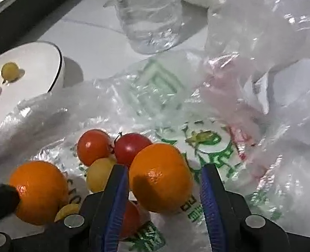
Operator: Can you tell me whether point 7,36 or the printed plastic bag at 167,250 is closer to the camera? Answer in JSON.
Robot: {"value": "printed plastic bag at 167,250"}
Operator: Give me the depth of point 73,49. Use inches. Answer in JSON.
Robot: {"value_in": 12.4}
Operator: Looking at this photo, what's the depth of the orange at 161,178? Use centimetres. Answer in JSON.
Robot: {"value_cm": 13.4}
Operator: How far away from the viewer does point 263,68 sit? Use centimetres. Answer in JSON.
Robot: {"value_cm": 13.7}
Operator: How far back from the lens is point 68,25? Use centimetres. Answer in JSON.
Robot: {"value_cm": 37.0}
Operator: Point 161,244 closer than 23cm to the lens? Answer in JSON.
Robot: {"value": true}
